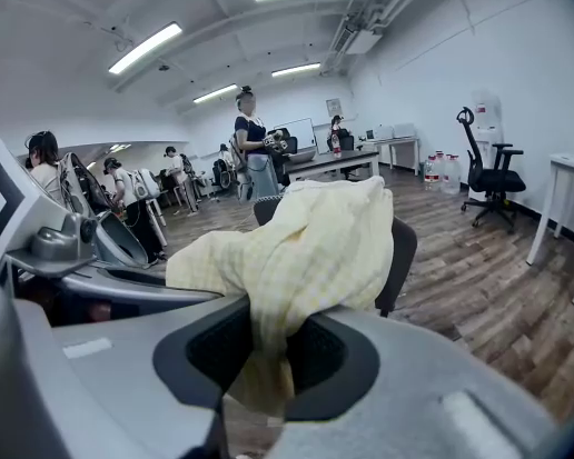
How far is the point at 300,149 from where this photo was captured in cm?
461.1

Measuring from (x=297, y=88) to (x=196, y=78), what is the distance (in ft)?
9.349

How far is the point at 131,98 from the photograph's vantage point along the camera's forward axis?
2.257 meters

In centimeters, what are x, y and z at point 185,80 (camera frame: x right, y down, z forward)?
(-244.8, -362.1, 274.9)

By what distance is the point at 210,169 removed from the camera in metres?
4.860

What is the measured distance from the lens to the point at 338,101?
4.190 m

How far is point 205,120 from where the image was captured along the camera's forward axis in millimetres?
4219

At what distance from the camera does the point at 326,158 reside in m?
1.473

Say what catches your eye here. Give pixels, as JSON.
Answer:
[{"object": "cloth", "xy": [302, 243]}]

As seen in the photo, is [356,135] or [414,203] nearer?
[414,203]

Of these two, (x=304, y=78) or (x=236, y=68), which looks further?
(x=304, y=78)

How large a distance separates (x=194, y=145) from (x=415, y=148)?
19.272ft

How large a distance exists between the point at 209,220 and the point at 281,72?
3.774m

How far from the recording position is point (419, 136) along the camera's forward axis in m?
2.314

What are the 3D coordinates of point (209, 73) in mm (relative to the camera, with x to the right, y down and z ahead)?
(-1844, -3798, 2857)

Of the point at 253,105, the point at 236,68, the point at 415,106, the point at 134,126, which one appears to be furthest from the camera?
the point at 236,68

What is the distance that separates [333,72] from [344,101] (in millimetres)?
978

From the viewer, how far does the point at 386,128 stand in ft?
7.661
